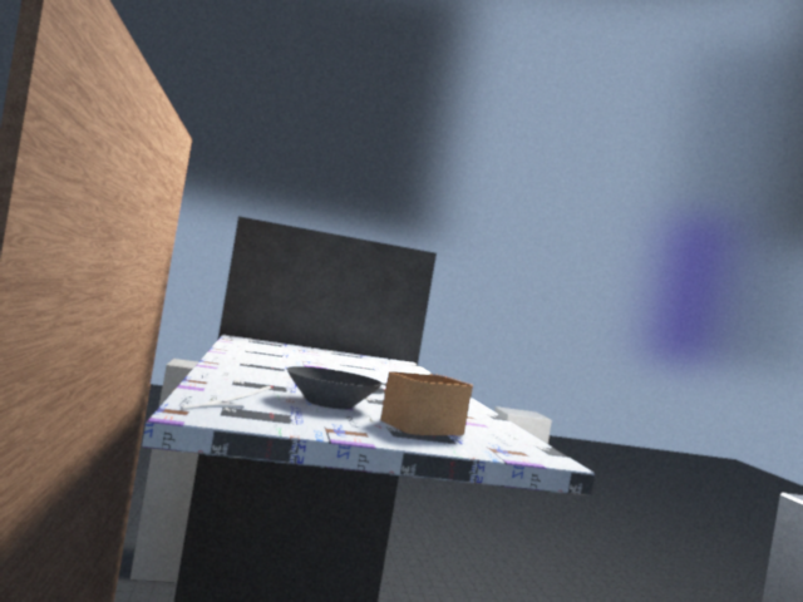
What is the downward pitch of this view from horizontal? about 0°
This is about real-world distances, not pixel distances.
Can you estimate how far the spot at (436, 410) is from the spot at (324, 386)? about 162 millimeters
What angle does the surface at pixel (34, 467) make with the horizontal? about 90°
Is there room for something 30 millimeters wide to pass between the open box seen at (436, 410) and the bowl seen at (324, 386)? no
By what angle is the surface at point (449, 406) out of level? about 90°
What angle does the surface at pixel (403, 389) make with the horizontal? about 90°
